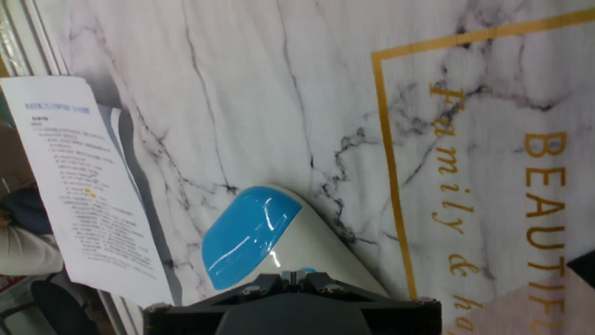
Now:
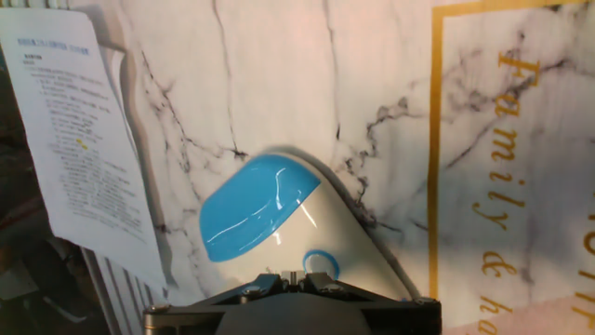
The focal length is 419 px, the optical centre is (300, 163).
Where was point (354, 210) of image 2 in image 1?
[335, 229]
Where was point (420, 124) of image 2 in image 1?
[377, 149]
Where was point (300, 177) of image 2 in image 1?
[285, 204]
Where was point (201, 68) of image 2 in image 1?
[189, 117]
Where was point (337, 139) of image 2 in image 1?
[312, 167]
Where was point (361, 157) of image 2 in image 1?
[334, 182]
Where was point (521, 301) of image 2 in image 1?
[487, 296]
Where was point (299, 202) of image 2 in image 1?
[286, 225]
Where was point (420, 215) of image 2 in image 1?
[390, 228]
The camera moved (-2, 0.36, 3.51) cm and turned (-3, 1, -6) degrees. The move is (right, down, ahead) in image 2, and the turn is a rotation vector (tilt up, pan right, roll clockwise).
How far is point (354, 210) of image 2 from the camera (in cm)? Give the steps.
In image 1: (335, 229)
Lens distortion: small
With the camera's turn undone = (335, 229) rotated by (3, -1, 6) degrees = (322, 210)
Shift in x = 322 - 354 = -32 px
Pixels from centre = 322 - 300 = 22 px
Depth = (focal length * move right - pixels from centre * move ahead) / shift = (419 * (-2) - 22 * 3.51) / (-32) = (-838 - 77.22) / (-32) = -915.22 / (-32) = 28.6 cm
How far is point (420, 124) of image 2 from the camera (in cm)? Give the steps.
In image 1: (377, 149)
Lens distortion: small
With the camera's turn undone = (377, 149) rotated by (3, -1, 6) degrees = (372, 135)
Shift in x = 372 - 420 = -48 px
Pixels from centre = 372 - 300 = 72 px
Depth = (focal length * move right - pixels from centre * move ahead) / shift = (419 * (-2) - 72 * 3.51) / (-48) = (-838 - 252.72) / (-48) = -1090.72 / (-48) = 22.7 cm
